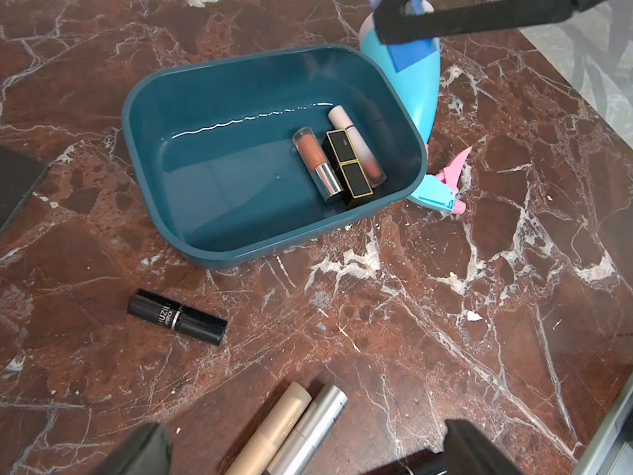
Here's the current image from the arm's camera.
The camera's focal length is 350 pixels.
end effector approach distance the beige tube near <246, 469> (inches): 3
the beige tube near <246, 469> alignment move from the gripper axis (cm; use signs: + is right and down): -4, 16
